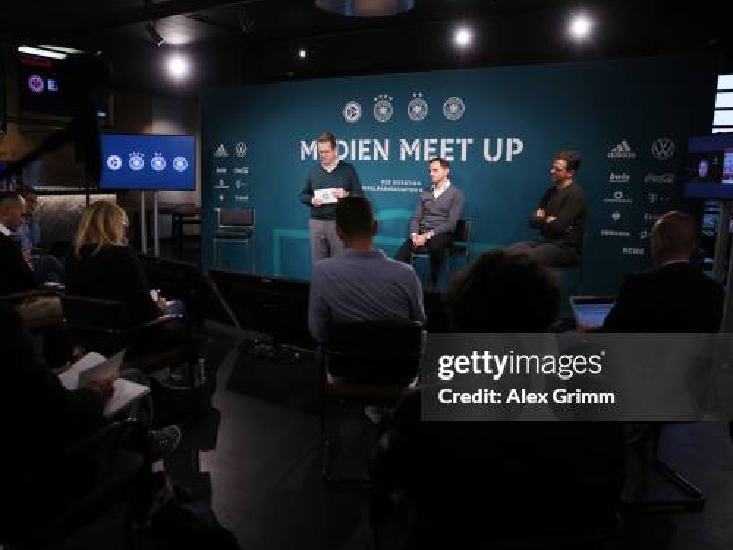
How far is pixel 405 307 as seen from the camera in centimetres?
279

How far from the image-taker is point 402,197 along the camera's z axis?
23.6 feet

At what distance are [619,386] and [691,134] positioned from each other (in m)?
4.37

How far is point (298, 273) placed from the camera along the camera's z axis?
25.4 feet

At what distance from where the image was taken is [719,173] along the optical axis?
16.8 feet

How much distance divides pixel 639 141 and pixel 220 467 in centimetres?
523

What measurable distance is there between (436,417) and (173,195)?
12.0m

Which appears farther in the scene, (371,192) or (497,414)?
(371,192)

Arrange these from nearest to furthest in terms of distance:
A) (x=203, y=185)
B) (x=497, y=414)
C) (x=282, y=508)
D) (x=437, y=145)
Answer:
(x=497, y=414) → (x=282, y=508) → (x=437, y=145) → (x=203, y=185)

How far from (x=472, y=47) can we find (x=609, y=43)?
1.89 metres

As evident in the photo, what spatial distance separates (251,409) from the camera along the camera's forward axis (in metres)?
3.58

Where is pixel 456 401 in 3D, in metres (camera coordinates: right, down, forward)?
(0.20, 0.28, 1.36)

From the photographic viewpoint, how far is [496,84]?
6.66 metres

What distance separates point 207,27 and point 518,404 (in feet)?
30.6

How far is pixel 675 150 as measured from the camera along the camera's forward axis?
597 centimetres

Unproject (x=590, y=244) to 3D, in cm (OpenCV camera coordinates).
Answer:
(233, -32, 638)

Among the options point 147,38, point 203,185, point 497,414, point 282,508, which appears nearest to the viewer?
point 497,414

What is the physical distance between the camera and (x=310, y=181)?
670cm

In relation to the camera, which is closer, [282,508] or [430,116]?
[282,508]

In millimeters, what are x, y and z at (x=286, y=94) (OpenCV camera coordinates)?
(-1028, -2313, 7666)

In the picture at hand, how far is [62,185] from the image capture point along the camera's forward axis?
10249 millimetres

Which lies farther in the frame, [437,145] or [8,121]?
[8,121]

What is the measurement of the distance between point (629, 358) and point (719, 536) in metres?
0.78
